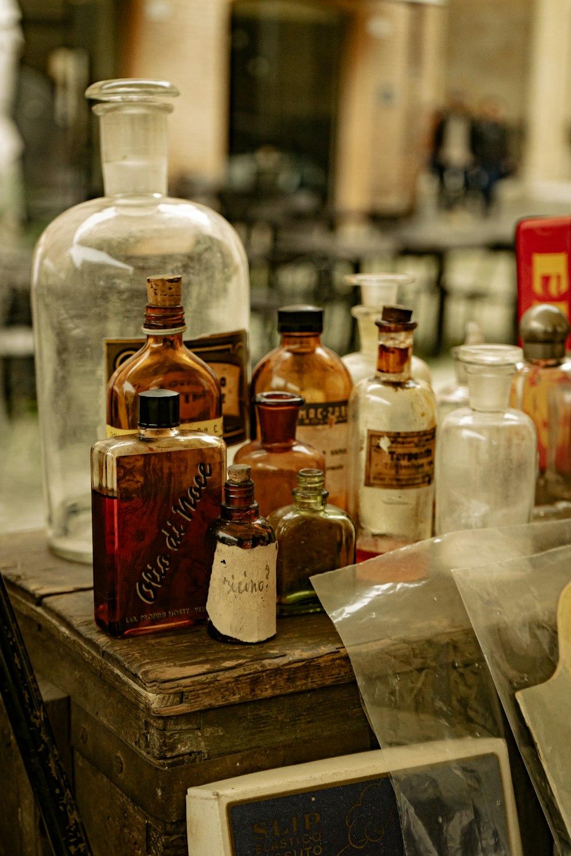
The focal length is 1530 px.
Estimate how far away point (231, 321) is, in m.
0.98
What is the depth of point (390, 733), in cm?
83.5
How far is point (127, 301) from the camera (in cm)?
95.1
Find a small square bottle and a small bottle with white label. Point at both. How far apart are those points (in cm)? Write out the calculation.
Small square bottle: at (153, 520), depth ≈ 83.0 cm
Small bottle with white label: at (391, 446), depth ≈ 90.9 cm
Difference across the image ≈ 14.0 cm
Depth difference = 90.9 - 83.0 = 7.9 cm
Total distance = sqrt(difference across the image^2 + depth difference^2) = sqrt(14.0^2 + 7.9^2) = 16.1 cm
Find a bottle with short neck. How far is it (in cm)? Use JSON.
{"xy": [114, 295], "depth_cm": 95.1}
